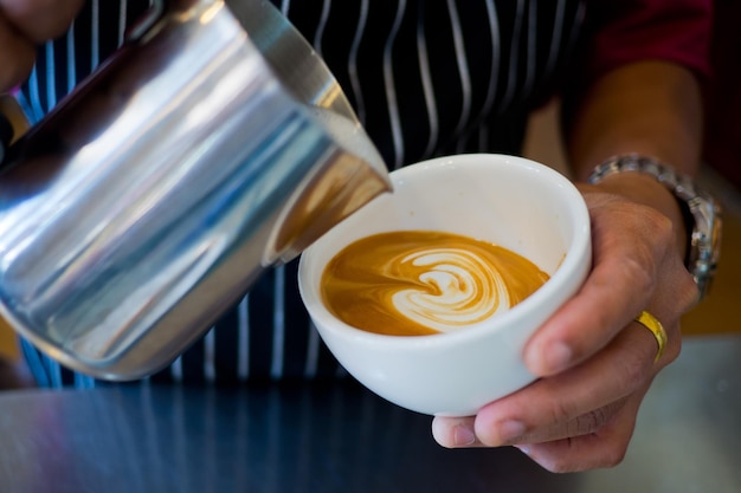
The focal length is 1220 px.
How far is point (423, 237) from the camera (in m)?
0.474
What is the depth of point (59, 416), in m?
0.544
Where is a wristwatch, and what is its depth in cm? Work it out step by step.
Position in the image: (690, 207)
Opposite edges: (630, 154), (717, 259)
Size in the image = sqrt((717 - 630)^2 + (259 - 154)^2) = 136 px
Actual size: about 6.2 cm
Depth = focal length * actual size / size in the image = 1220 * 6.2 / 136 = 55.6 cm
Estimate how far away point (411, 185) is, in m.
0.465
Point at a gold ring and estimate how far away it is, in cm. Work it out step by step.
Position in the image: (653, 330)
Opposite edges: (644, 310), (663, 352)
Size in the image = sqrt((663 - 644)^2 + (352 - 310)^2) = 46 px
Actual size: about 1.7 cm
Depth = focal length * actual size / size in the image = 1220 * 1.7 / 46 = 45.1 cm
